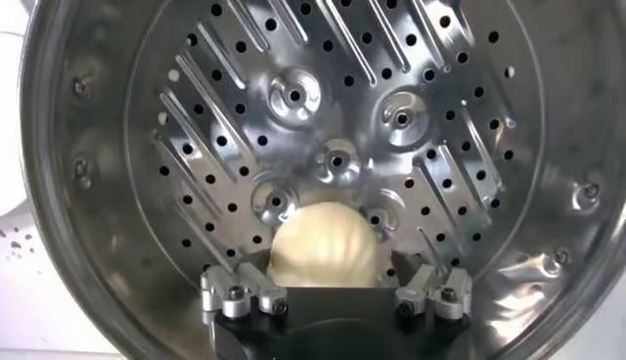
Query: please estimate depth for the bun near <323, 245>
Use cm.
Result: 20.0 cm
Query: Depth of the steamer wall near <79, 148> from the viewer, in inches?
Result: 6.7 in
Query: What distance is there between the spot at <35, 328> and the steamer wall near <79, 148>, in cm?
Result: 41.3 cm
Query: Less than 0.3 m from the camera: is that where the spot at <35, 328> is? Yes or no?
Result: No
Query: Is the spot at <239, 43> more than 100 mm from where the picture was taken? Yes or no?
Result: Yes
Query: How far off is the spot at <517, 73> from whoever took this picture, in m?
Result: 0.209 m
